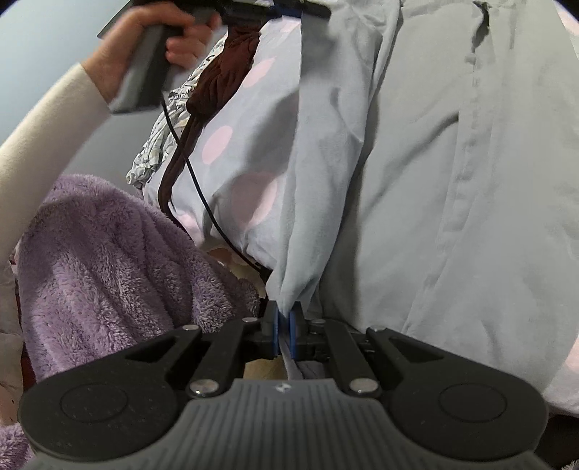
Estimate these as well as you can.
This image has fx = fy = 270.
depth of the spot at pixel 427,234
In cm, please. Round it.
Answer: That's 16 cm.
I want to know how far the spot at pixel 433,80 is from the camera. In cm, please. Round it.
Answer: I'd say 18 cm.
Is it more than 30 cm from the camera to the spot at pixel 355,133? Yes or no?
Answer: no
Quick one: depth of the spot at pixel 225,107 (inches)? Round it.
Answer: It's about 18 in away.
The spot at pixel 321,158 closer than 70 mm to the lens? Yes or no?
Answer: no
